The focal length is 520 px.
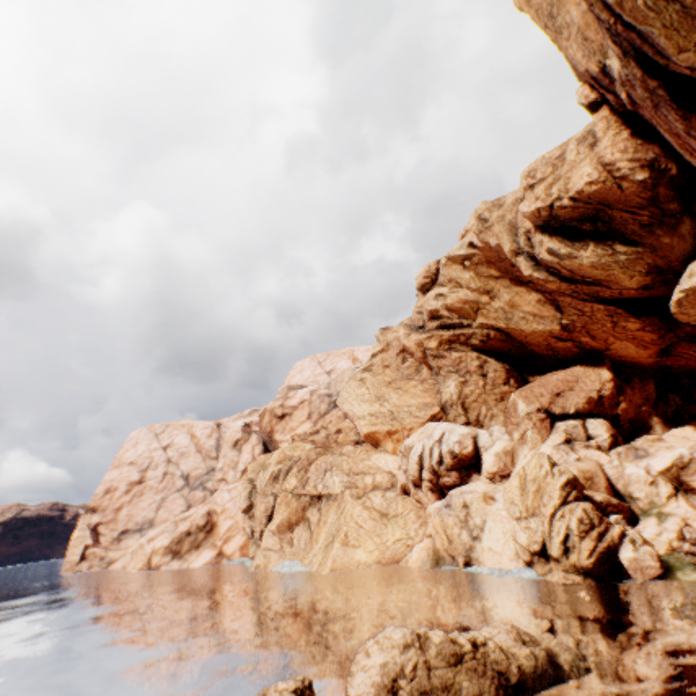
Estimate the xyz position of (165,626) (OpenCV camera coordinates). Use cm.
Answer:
(-1239, 1901, 3407)

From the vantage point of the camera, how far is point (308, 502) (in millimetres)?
62766

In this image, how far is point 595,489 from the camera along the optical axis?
3776cm

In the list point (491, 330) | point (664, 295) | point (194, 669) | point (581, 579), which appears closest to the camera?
point (194, 669)

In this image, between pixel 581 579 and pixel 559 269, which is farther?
pixel 559 269

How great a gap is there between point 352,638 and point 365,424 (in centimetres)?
4198

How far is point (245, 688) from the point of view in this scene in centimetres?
2036

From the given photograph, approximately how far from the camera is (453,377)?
5873 centimetres

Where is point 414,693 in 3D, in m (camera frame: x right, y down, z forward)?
(2.04, 10.58, 15.28)

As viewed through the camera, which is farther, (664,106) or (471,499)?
(471,499)

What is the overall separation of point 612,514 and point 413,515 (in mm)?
23328

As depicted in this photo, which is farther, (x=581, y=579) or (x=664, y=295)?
(x=664, y=295)

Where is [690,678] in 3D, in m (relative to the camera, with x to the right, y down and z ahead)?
(11.16, 10.83, 16.50)

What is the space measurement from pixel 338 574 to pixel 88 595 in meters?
28.2

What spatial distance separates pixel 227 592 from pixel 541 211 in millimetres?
40829

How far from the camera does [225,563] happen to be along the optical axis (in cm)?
7040

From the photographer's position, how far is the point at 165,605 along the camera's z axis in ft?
139

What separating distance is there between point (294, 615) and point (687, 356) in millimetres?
38736

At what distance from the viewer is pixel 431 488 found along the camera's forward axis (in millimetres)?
53290

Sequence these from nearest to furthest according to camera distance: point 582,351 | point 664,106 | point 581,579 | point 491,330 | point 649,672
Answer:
point 649,672 < point 664,106 < point 581,579 < point 582,351 < point 491,330

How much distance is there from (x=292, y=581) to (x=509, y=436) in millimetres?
24158

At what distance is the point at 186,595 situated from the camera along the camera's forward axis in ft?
151

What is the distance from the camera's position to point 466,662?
53.2 feet
